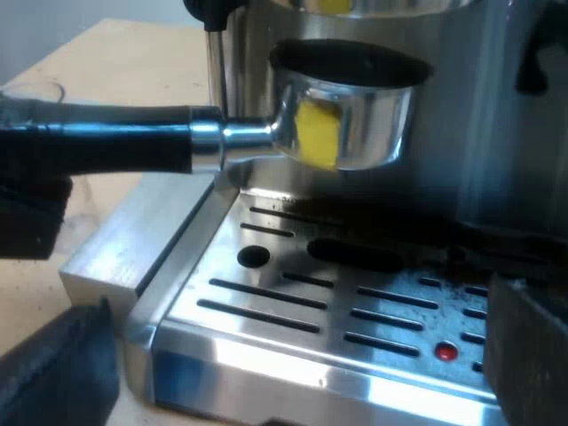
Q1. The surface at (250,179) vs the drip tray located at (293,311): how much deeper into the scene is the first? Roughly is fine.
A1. 0.07 metres

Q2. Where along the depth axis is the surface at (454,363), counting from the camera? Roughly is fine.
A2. 0.25 metres

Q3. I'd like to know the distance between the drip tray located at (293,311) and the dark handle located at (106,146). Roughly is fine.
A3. 0.13 metres

